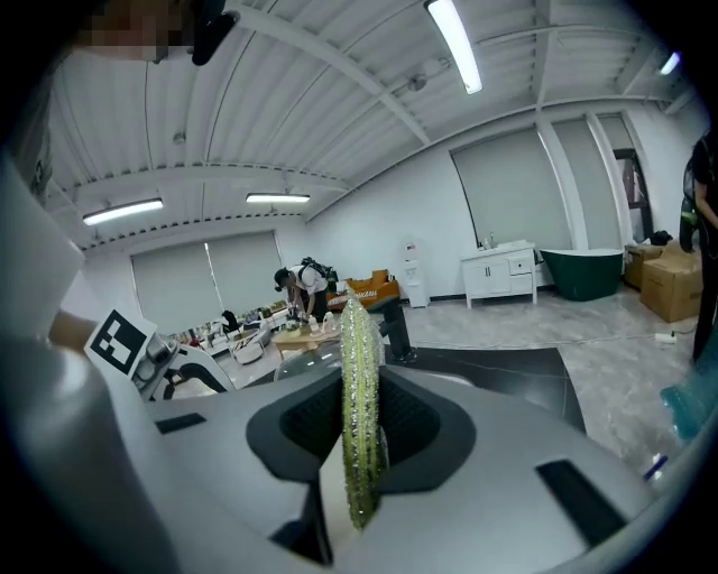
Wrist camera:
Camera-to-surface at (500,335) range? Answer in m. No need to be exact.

1.5

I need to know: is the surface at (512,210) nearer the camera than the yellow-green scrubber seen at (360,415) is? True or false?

false

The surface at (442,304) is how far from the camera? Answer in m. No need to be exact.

2.9

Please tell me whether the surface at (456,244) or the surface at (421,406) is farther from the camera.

surface at (456,244)

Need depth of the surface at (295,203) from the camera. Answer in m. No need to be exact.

3.8

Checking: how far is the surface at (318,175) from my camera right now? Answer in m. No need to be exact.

2.9

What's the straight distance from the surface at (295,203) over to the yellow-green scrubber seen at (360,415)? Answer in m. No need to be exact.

4.6

